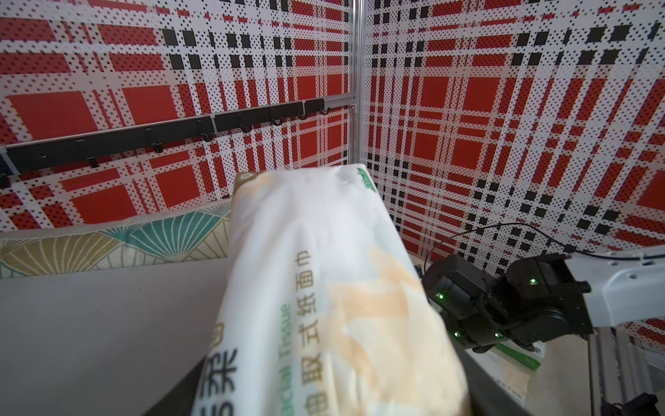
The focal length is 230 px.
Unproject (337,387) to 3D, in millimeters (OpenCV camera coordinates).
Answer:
(0, 40, 55)

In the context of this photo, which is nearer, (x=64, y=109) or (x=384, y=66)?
(x=64, y=109)

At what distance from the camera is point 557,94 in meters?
0.486

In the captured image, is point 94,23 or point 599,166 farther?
point 599,166

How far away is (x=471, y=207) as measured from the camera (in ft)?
2.251

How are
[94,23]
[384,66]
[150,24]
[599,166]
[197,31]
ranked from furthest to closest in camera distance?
[384,66]
[599,166]
[197,31]
[150,24]
[94,23]

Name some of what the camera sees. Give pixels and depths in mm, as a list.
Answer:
- shelf [100,325]: 211 mm
- cushion [107,245]: 287 mm
- white tissue pack [316,287]: 73 mm

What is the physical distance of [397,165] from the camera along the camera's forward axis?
792 mm

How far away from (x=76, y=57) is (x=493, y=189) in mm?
858

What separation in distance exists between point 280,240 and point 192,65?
49.0 centimetres

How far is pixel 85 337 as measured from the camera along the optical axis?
0.659 feet

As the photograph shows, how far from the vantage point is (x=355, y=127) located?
32.30 inches

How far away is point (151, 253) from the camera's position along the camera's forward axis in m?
0.292

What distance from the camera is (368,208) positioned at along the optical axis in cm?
9.9

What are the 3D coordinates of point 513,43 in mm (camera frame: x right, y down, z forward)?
(382, -328, 502)

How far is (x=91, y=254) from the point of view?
281 mm

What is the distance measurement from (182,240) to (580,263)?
0.479 metres

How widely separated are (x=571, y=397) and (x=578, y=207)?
1.206ft
